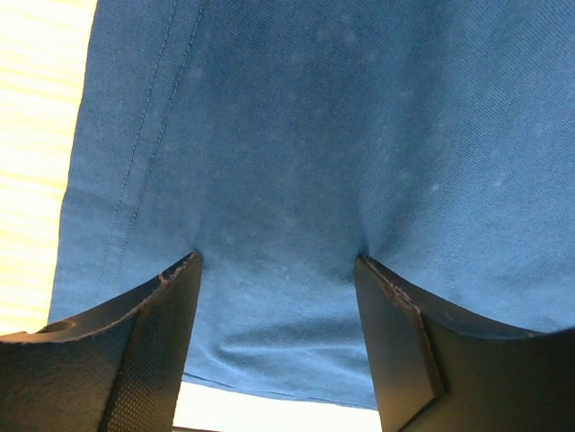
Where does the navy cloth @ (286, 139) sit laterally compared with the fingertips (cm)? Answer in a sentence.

I need to move sideways to line up with the navy cloth @ (286, 139), and the move is 0.3 cm right.

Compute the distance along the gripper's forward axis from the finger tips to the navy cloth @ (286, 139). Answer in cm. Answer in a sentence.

Depth-wise, along the approach, the navy cloth @ (286, 139) lies in front of the fingers by 1.4 cm.

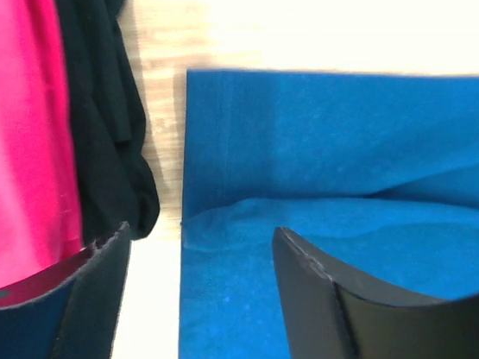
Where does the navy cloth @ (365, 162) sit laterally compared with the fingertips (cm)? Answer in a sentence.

I need to move sideways to line up with the navy cloth @ (365, 162), and the move is 9.4 cm right.

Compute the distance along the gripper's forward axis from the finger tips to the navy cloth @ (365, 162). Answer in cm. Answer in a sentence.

Depth-wise, along the approach, the navy cloth @ (365, 162) lies in front of the fingers by 5.7 cm.

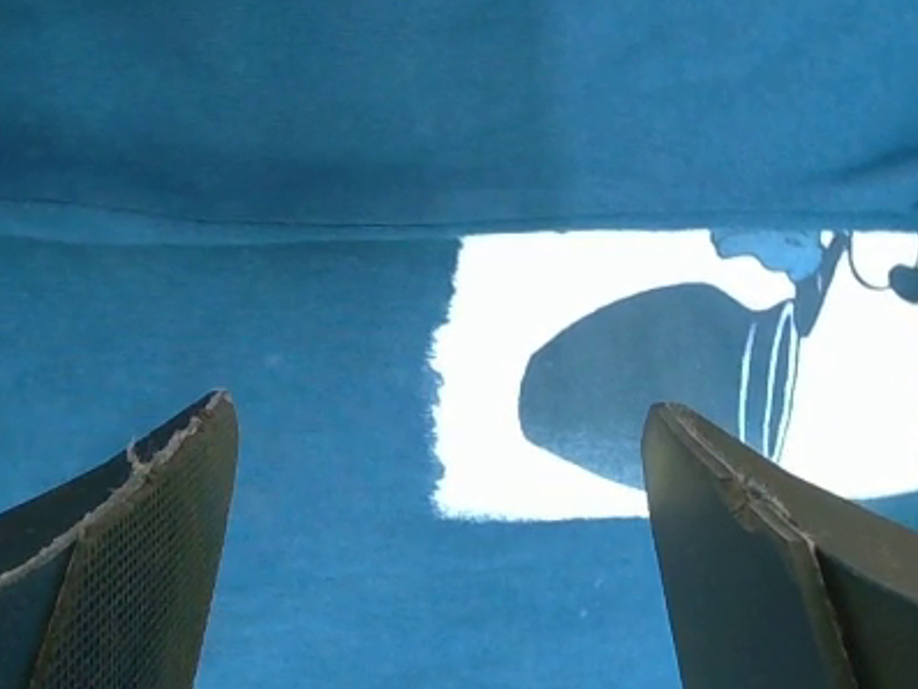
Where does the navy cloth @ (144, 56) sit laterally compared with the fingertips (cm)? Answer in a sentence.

I need to move sideways to line up with the navy cloth @ (144, 56), and the move is 6.1 cm left.

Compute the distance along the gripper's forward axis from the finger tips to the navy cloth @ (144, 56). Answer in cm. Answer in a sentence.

Depth-wise, along the approach, the navy cloth @ (144, 56) lies in front of the fingers by 7.3 cm.

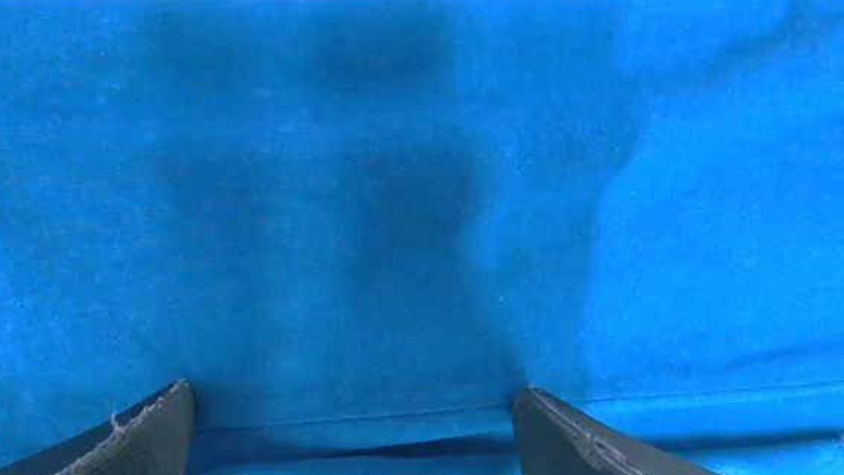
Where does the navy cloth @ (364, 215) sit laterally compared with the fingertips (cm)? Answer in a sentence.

I need to move sideways to line up with the navy cloth @ (364, 215), and the move is 0.2 cm right.

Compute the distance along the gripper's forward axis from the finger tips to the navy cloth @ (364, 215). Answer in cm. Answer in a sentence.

Depth-wise, along the approach, the navy cloth @ (364, 215) lies in front of the fingers by 2.3 cm.

